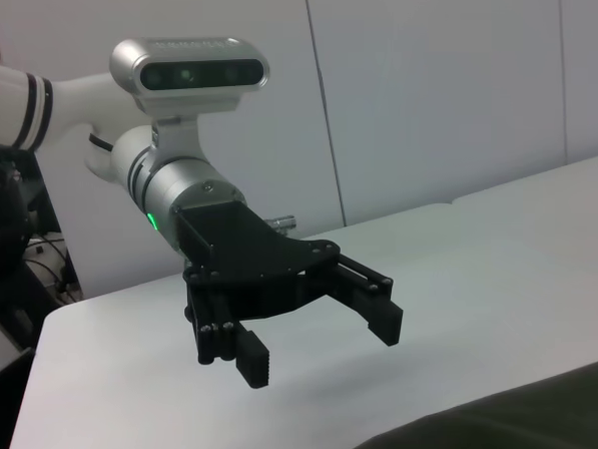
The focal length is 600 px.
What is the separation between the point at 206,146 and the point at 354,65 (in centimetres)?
23.8

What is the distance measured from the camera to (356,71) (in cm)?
87.0

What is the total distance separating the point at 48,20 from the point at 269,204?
14.70 inches

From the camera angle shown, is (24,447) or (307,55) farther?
(307,55)

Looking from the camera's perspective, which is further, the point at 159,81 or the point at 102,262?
the point at 102,262

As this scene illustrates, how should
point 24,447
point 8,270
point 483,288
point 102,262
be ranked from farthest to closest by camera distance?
point 8,270 → point 102,262 → point 483,288 → point 24,447

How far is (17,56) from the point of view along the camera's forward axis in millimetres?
762

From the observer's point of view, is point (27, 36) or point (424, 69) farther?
point (424, 69)

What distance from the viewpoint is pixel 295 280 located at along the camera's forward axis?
1.171 feet

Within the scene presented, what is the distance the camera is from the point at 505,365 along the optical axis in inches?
19.74

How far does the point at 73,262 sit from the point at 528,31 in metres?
0.745

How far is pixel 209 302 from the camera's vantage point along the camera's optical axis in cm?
34.2

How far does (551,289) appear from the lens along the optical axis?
61.1 centimetres

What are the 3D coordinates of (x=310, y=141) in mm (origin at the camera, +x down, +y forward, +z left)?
(-121, 886, -16)

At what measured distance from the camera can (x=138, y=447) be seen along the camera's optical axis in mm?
511

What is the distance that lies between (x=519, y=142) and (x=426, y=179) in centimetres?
16.4

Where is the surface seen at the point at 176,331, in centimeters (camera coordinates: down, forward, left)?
(12.3, 70.1, 14.1)

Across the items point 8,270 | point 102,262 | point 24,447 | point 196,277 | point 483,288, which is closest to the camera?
point 196,277

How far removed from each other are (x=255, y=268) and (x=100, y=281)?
0.593 m

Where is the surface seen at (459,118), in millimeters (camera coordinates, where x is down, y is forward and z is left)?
(-162, 931, -245)

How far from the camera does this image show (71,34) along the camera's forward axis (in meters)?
0.768

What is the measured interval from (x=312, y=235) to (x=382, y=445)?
0.515 m

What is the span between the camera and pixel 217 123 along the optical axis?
848mm
